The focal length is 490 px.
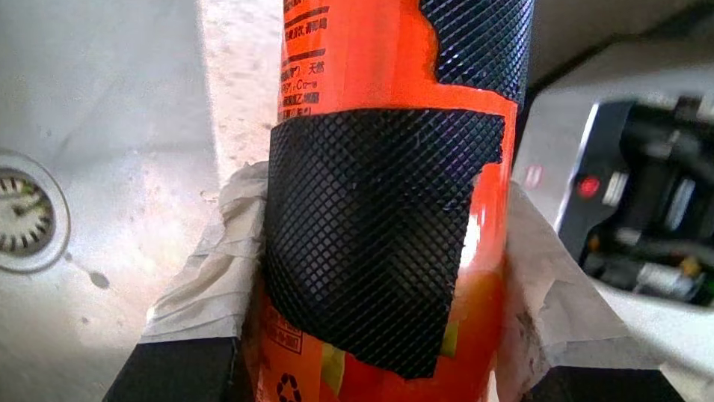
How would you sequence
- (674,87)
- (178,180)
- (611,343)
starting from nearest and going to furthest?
(611,343) < (178,180) < (674,87)

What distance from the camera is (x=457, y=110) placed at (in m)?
0.10

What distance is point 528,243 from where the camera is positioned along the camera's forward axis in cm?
11.3

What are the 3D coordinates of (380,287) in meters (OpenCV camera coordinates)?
(0.005, 0.017, 0.098)

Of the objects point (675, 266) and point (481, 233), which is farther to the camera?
point (675, 266)

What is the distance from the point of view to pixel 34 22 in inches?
15.53

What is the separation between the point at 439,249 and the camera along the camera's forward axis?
99mm

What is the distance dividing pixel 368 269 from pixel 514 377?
0.124ft

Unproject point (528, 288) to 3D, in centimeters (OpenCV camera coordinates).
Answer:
(3.5, 1.8, 10.1)

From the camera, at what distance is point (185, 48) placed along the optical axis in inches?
15.76

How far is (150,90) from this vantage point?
0.41 metres

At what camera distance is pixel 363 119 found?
0.10 meters

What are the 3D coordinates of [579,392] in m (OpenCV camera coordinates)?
(0.036, 0.031, 0.081)

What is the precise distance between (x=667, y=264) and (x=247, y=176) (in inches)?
35.55

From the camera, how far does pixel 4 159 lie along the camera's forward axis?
0.41m

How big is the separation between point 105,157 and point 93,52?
0.09 metres

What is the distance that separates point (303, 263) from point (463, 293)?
0.111 feet

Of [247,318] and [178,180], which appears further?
[178,180]

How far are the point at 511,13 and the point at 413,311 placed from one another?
0.07m

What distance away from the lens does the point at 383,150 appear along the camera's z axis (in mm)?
96

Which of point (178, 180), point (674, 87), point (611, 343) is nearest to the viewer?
point (611, 343)

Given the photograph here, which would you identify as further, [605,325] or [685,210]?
[685,210]

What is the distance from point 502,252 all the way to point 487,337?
19 mm
